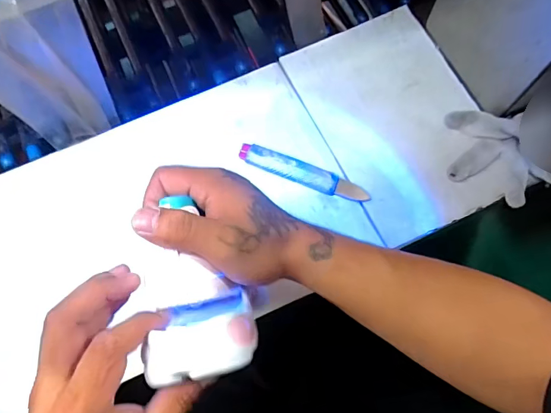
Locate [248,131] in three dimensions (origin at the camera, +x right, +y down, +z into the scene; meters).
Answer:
(-0.033, -0.095, 0.525)

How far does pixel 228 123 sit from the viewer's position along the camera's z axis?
20.69 inches

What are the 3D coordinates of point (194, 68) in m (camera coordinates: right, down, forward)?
(-0.119, -0.204, 0.614)

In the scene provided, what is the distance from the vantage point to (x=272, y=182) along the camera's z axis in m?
0.500

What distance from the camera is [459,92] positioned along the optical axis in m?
0.532

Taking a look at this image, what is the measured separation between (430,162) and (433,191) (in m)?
0.039

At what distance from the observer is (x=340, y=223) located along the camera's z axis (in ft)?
1.610

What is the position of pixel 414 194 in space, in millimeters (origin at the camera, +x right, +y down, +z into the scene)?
(166, -14, 496)

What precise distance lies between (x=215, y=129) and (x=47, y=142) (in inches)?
9.90

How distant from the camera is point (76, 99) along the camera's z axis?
49.1 cm

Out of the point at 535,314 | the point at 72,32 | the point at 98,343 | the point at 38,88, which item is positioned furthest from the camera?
the point at 38,88

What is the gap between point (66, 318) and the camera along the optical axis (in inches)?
9.94

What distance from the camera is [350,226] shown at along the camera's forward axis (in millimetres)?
491

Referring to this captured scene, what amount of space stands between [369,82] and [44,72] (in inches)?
15.02

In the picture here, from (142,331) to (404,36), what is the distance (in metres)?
0.503

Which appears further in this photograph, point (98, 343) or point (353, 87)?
point (353, 87)

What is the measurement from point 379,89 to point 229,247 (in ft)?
1.203

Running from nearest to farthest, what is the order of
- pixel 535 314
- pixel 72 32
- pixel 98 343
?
pixel 98 343, pixel 535 314, pixel 72 32

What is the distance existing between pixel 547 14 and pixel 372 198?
0.807 feet

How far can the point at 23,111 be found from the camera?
46.5 cm

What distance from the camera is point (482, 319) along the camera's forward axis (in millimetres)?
294

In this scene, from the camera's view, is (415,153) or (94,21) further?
(94,21)

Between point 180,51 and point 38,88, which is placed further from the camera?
point 180,51
